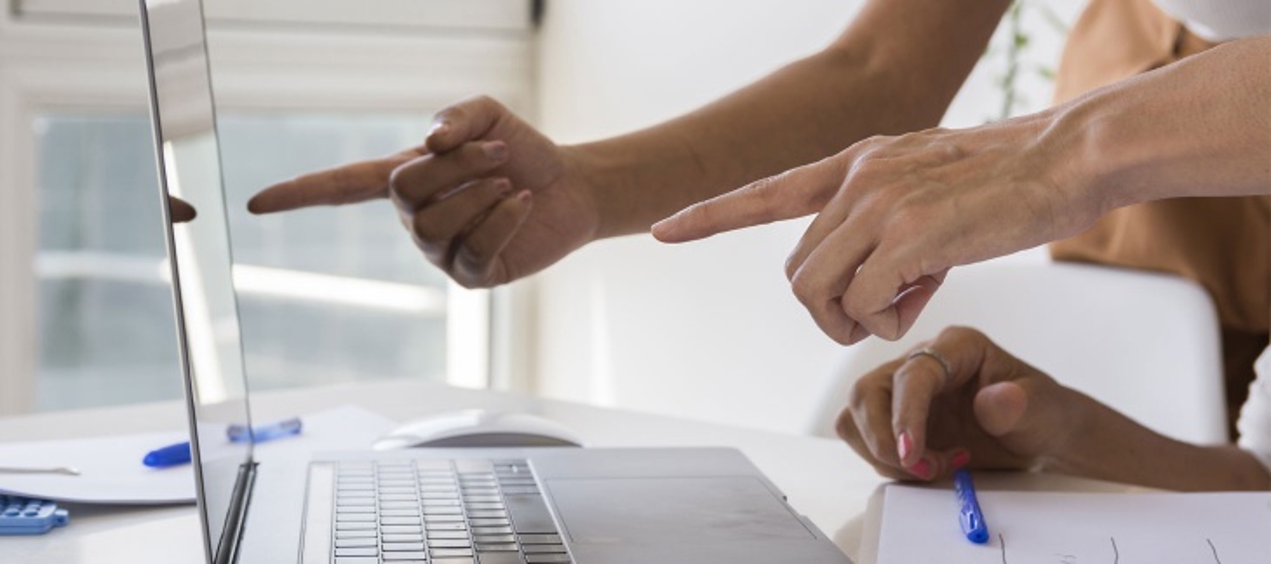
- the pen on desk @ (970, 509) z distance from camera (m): 1.11
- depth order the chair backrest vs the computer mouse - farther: chair backrest
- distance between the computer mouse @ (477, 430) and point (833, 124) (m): 0.36
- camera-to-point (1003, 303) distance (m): 1.61
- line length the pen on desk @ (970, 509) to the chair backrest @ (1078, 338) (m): 0.49
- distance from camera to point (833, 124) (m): 1.48
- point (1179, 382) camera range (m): 1.52
